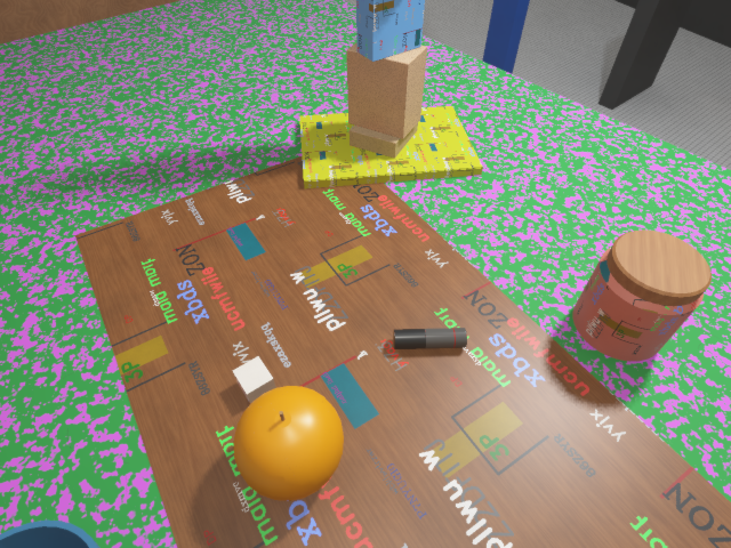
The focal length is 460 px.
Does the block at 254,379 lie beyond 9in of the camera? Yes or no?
Yes.
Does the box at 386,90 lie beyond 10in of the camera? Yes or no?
Yes.
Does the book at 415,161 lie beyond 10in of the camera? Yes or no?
Yes.
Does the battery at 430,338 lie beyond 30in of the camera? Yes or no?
No.
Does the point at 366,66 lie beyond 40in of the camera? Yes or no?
No.
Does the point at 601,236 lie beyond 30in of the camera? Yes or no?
No.
